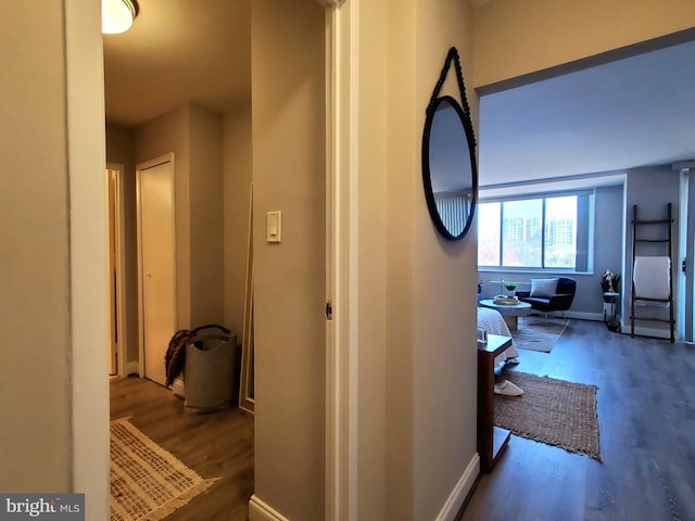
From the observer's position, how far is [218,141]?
290 centimetres

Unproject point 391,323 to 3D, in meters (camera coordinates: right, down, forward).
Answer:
(0.17, 0.24, 1.22)

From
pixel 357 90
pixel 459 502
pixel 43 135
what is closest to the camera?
pixel 43 135

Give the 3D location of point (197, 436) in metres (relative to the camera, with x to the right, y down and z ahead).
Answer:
(-1.03, 1.21, 2.21)

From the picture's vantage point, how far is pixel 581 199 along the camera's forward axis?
20.1ft

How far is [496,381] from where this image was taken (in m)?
3.00

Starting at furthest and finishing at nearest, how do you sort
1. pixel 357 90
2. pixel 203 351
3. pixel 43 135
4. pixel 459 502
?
pixel 203 351 > pixel 459 502 > pixel 357 90 > pixel 43 135

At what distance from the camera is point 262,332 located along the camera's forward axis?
57.4 inches

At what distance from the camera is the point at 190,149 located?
2725 millimetres

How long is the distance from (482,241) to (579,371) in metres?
4.37

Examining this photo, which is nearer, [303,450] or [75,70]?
[75,70]

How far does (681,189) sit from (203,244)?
6.21 m

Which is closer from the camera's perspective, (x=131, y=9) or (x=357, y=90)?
(x=357, y=90)

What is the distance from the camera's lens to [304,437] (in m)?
1.29

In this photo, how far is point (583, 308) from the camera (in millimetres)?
6059

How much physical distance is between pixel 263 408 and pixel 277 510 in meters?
0.43

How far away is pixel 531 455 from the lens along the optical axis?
2014 millimetres

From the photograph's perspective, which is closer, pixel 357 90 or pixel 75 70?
pixel 75 70

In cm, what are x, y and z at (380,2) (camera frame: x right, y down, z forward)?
(12, -96, 120)

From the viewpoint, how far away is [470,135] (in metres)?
1.58

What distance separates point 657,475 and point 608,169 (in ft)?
15.2

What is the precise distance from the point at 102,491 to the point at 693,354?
5.78m

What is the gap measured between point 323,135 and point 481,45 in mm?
1075
